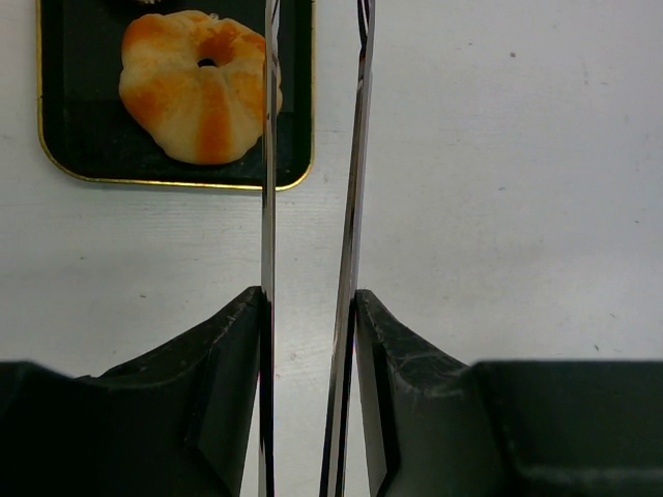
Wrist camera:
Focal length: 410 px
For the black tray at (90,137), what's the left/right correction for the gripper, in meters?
0.156 meters to the left

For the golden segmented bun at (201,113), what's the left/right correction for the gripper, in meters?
0.073 meters to the left

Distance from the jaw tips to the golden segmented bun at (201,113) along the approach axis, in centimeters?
14.7 centimeters

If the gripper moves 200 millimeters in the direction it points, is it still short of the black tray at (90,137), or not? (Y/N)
N

